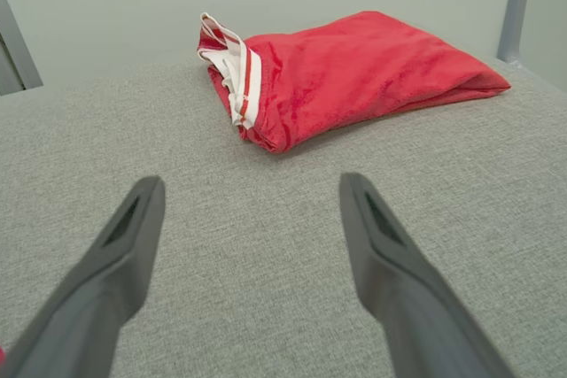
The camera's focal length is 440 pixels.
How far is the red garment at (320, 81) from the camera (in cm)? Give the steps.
Actual size: about 22.2 cm
Edge pixels: (214, 83), (505, 80)
Apparent size = sqrt((505 - 214)^2 + (83 - 80)^2) = 291 px
Depth = focal length * actual size / apparent size = 440 * 22.2 / 291 = 33.6 cm
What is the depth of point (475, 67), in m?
0.332
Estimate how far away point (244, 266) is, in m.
0.228
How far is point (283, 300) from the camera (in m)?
0.212
